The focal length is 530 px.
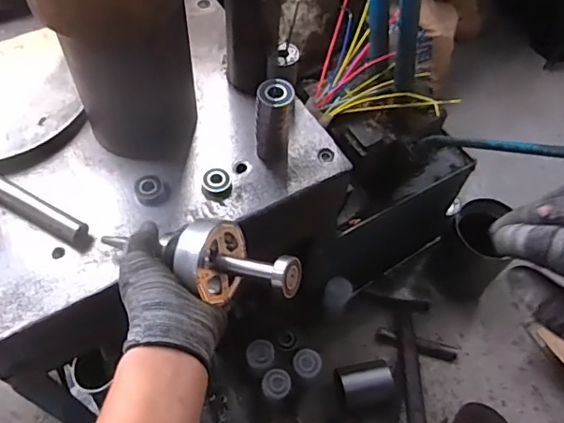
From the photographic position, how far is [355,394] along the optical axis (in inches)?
34.13

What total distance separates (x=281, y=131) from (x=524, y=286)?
1.087ft

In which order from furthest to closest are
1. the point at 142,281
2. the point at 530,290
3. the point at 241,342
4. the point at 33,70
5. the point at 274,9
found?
the point at 241,342 > the point at 33,70 > the point at 274,9 > the point at 142,281 > the point at 530,290

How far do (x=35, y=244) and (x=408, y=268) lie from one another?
2.319 ft

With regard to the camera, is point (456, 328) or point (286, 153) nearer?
point (286, 153)

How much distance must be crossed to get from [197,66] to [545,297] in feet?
1.695

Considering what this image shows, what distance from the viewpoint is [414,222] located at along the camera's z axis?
3.368ft

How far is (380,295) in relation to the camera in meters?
1.014

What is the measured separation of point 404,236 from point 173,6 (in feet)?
2.226

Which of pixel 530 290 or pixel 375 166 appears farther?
pixel 375 166

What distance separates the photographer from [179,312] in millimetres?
419

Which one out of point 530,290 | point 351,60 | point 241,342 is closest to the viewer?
point 530,290

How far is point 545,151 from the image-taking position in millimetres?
542

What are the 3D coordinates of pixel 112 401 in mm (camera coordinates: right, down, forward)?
(-125, 141, 386)

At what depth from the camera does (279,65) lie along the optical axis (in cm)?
62.4

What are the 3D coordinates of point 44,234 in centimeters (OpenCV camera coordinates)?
(-26.1, 2.5, 56.7)

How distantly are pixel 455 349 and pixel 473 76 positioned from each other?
0.726 meters

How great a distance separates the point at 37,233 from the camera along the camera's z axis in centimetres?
56.7

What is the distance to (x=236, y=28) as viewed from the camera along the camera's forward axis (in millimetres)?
617

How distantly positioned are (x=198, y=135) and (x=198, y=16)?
0.204 meters

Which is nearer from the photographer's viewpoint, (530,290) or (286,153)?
(530,290)

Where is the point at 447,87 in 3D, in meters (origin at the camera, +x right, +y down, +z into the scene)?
(0.380, -0.286, 1.250)

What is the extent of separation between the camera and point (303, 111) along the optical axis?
0.675 metres
